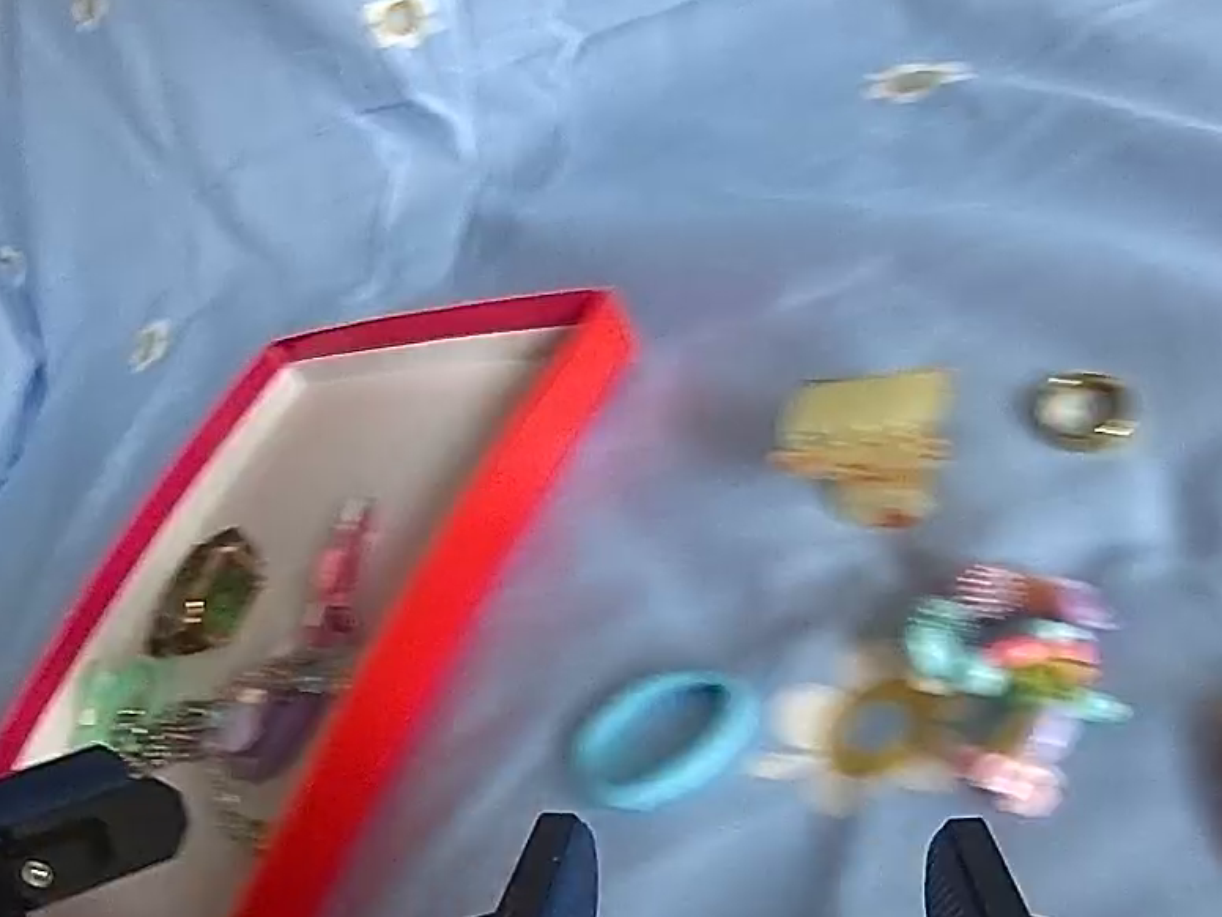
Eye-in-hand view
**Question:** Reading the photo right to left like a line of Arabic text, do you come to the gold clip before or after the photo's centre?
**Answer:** before

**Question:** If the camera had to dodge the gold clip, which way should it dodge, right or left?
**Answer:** left

